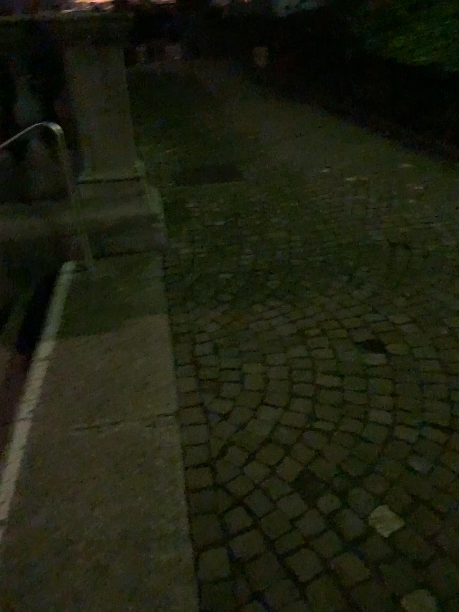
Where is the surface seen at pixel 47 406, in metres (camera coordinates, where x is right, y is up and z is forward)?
(-0.76, -0.45, 2.14)

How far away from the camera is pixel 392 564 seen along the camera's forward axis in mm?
1438

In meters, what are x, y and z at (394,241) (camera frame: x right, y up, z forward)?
(1.11, 0.39, 3.37)

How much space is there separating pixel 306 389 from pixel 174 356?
0.64 m

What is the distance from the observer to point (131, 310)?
9.18ft

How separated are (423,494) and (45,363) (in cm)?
173

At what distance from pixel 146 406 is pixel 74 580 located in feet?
2.44

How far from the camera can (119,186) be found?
3391 mm

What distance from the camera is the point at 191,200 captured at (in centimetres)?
437

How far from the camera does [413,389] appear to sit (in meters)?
2.08

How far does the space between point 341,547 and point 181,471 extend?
586 millimetres

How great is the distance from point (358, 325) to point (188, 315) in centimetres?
89

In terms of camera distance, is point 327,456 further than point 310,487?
Yes

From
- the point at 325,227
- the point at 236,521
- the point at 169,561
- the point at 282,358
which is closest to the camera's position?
the point at 169,561

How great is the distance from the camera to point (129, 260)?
334 centimetres

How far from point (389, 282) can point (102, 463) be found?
187 centimetres

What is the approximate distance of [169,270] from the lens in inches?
126

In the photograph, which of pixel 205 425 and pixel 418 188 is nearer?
pixel 205 425

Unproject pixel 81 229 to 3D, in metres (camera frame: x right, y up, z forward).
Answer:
(-0.99, 0.47, 3.39)

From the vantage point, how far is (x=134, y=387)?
7.20 ft

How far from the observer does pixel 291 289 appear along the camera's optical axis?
9.59ft

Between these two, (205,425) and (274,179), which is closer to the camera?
(205,425)

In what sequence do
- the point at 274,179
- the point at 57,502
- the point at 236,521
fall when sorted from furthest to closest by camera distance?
the point at 274,179, the point at 57,502, the point at 236,521
